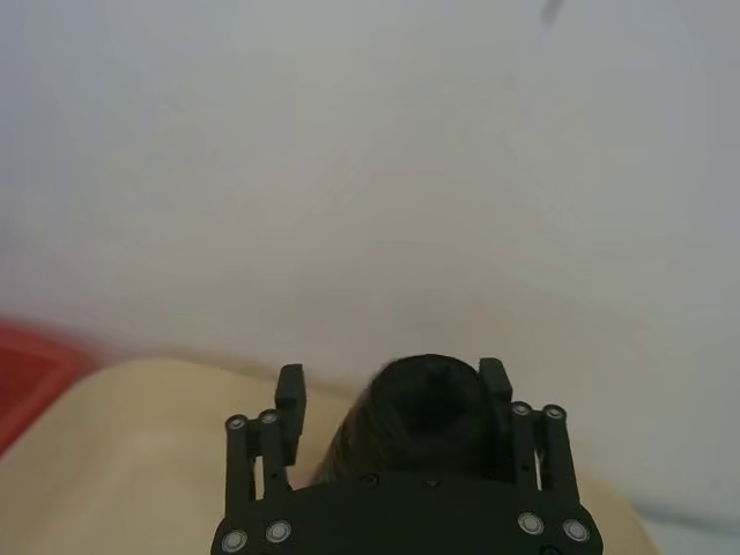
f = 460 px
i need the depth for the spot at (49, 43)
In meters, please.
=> Around 0.200 m.
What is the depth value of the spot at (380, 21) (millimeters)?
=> About 175 mm from the camera.
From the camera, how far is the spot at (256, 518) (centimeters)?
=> 10.1 cm from the camera.
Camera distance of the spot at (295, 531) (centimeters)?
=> That's 9.7 cm.
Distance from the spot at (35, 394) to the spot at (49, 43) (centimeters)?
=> Roughly 19.7 cm.
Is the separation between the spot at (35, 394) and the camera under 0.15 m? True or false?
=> False
